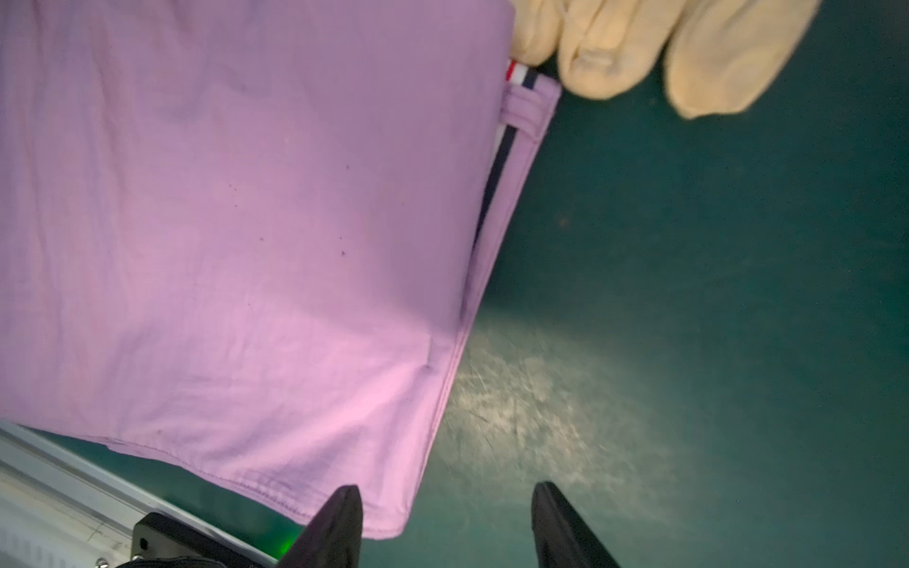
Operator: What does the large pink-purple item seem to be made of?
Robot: It seems to be made of soft woven or knitted fabric.
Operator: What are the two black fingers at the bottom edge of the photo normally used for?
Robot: Gripping and picking up objects
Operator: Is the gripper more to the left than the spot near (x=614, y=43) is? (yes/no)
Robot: Yes.
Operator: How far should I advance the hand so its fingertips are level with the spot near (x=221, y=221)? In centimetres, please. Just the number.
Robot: 8.4
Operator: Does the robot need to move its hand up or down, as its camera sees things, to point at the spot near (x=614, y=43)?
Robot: up
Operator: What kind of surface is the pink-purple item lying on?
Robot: It is lying on a flat, dark green surface with some pale scuff marks.
